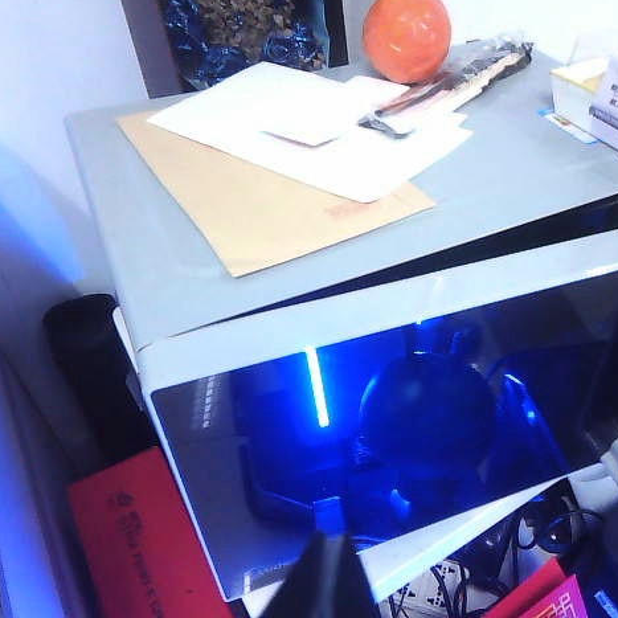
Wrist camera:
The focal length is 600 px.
### Check whether the brown envelope near <261, 217> sits less than 10 centimeters away from the jaw tips. Format: JSON
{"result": false}

